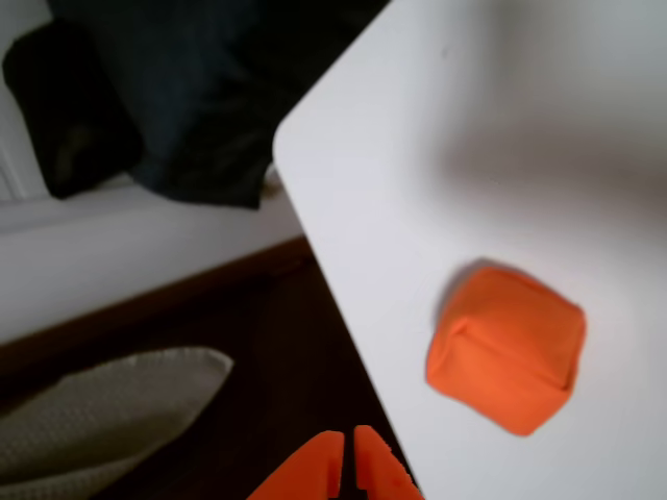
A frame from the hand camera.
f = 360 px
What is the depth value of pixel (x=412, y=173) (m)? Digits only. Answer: 0.26
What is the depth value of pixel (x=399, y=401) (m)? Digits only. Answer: 0.33
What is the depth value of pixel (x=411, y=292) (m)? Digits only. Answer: 0.29
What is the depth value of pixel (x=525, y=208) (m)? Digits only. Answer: 0.22
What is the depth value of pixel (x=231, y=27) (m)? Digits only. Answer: 0.40
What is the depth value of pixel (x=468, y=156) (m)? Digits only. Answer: 0.23
